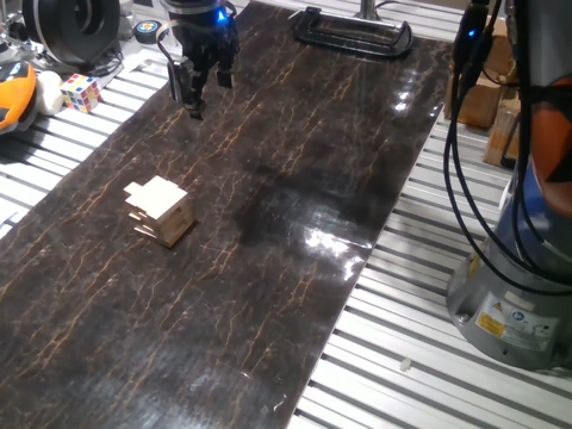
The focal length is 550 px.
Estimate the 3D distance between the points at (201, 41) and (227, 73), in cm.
12.2
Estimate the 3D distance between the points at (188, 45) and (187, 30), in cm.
2.2
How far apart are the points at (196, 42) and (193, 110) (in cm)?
10.1
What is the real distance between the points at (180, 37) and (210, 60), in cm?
5.2
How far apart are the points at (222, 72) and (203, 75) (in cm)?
9.0
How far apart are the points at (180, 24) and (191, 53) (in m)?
0.040
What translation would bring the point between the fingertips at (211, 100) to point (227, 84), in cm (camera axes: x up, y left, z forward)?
3.0, -2.1, 2.1
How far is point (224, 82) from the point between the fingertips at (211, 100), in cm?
4.3
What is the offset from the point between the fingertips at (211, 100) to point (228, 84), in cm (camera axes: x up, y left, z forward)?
3.0, -2.3, 2.0
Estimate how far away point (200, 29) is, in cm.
70.9
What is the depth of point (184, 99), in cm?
75.1
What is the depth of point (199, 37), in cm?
71.7
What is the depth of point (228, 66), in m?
0.833
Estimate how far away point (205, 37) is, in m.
0.718
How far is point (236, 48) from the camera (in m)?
0.828
